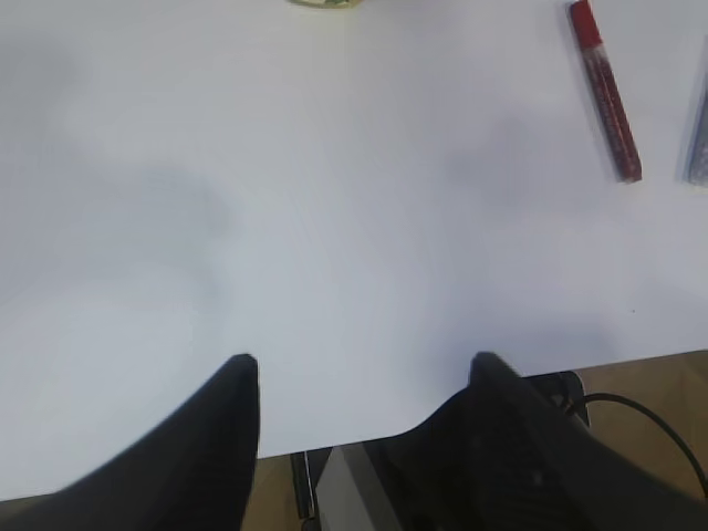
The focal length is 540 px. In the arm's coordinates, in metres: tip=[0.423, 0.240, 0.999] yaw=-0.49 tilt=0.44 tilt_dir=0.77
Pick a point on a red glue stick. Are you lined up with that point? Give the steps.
Red glue stick: pixel (606, 87)
Spot straight below the gripper: (306, 312)
Error right in the picture: about 0.204 m
Error up in the picture: about 0.157 m
Picture right, in the arm's axes = (cos(yaw), sin(yaw)) = (cos(-0.49), sin(-0.49)) = (0.882, -0.471)
Picture up, in the arm's axes = (-sin(yaw), cos(yaw)) = (0.471, 0.882)
Move = error right * picture right + error up * picture up = 0.204 * (0.882, -0.471) + 0.157 * (0.471, 0.882) = (0.254, 0.042) m
New position = tip + move = (0.423, 0.240) + (0.254, 0.042) = (0.677, 0.282) m
Length of the move = sqrt(0.254^2 + 0.042^2) = 0.257 m
Lined up (within 0.02 m)? 0.257 >= 0.02, so no
